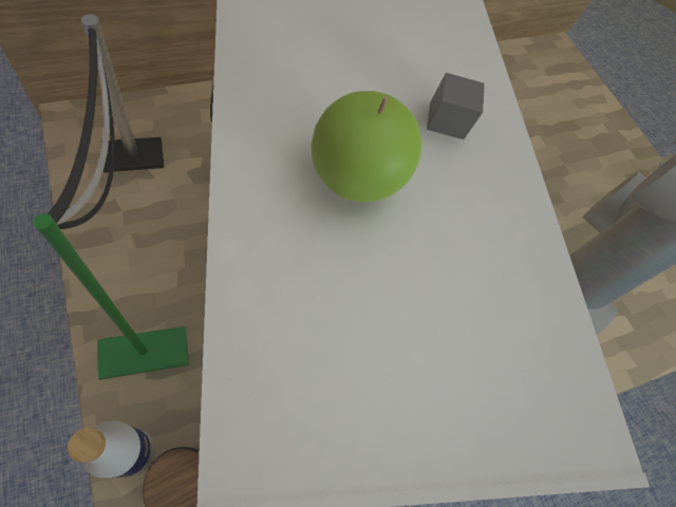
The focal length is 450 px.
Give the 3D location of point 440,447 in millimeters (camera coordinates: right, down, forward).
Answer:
(51, 97, 231)

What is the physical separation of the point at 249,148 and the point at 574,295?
0.22 m

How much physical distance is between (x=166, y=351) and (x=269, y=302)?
0.49 meters

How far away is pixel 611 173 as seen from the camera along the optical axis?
104.6 cm

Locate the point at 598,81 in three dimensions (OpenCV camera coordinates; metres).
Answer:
(0.646, -0.429, 1.181)

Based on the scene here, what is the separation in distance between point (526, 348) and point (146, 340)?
22.55 inches

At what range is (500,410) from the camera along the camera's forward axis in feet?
0.81

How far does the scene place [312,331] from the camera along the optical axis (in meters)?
0.24

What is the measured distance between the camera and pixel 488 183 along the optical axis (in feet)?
1.03

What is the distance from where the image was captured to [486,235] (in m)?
0.29

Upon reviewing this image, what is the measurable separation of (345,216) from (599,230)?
669mm

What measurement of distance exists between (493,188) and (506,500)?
135.0cm

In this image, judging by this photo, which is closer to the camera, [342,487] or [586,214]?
[342,487]

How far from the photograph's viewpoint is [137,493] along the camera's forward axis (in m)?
0.59

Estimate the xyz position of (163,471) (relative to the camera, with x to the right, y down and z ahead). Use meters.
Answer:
(-0.201, 0.249, 0.499)

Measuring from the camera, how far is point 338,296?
0.835ft

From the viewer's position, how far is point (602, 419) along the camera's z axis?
0.26 metres

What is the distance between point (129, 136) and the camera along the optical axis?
0.76m

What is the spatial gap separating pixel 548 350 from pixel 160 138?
77.3cm
